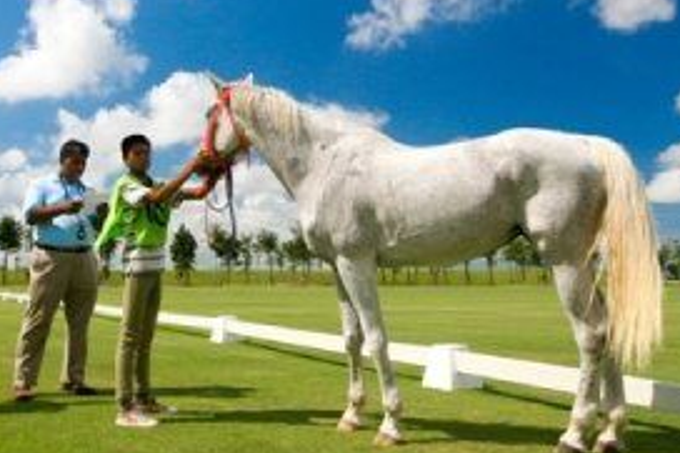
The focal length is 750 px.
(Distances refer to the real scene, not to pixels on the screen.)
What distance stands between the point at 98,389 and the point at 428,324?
43.0 feet

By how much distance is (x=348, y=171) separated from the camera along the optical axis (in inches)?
237

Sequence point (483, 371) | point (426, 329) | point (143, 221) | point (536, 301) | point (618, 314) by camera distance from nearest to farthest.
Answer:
point (618, 314) → point (143, 221) → point (483, 371) → point (426, 329) → point (536, 301)

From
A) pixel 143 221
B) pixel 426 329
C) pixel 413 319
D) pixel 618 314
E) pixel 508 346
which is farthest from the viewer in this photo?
pixel 413 319

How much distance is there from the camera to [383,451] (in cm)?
553

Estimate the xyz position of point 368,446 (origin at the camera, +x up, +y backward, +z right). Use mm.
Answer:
(-1545, -5666, 174)

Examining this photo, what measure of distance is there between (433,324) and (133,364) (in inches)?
580

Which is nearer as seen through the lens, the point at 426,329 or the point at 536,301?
the point at 426,329

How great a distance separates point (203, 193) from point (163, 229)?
529 millimetres

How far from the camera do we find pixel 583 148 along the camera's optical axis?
559 cm

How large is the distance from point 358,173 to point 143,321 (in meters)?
2.29

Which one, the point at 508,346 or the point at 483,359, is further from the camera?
the point at 508,346

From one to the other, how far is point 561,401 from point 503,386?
3.20 feet

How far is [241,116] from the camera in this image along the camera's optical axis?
6.29m

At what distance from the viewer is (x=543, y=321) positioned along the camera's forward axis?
73.5ft

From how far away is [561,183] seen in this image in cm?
548

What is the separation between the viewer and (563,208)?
5.46m

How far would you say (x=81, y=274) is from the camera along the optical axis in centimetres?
782

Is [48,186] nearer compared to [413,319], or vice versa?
[48,186]

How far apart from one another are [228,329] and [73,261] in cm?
573

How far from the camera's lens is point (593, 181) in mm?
5545

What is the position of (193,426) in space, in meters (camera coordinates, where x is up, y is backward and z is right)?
(-1.59, -6.20, -1.20)

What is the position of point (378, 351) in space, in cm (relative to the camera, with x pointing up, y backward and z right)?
(-90, -579, 26)
